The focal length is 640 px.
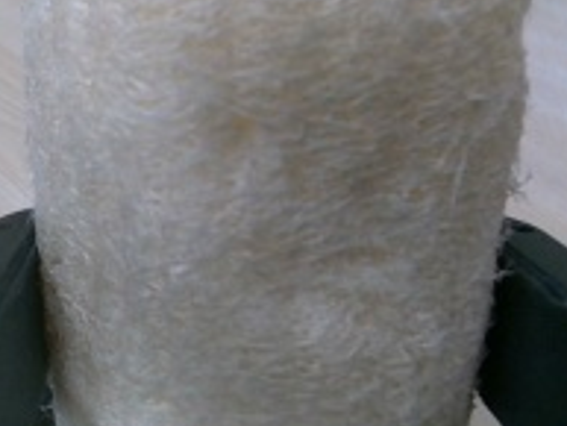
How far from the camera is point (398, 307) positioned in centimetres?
7.0

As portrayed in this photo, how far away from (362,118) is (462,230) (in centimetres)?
1.8

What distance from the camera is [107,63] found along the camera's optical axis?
0.060m

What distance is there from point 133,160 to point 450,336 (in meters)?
0.040

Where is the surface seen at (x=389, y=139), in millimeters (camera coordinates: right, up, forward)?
(10, 7, 63)

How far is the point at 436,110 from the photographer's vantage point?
0.064 metres

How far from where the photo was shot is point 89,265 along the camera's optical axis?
2.76 inches

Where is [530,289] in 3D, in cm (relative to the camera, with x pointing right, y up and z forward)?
(2.9, -0.9, 8.2)

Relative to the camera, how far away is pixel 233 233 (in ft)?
0.210

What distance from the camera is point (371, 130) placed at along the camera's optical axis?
62 millimetres

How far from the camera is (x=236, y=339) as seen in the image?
2.68 inches

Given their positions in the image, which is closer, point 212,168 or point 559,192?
point 212,168

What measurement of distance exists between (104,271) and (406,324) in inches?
1.32

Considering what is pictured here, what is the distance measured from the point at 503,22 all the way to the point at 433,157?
1.4 centimetres

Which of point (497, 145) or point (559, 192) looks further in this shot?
point (559, 192)

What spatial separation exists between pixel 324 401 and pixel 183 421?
0.053 feet

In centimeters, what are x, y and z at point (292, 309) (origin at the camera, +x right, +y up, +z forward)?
(0.1, -1.0, 6.7)

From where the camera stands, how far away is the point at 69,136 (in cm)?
6.6

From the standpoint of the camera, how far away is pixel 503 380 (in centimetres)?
8.9

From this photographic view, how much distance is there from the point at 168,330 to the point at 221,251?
1.2 cm
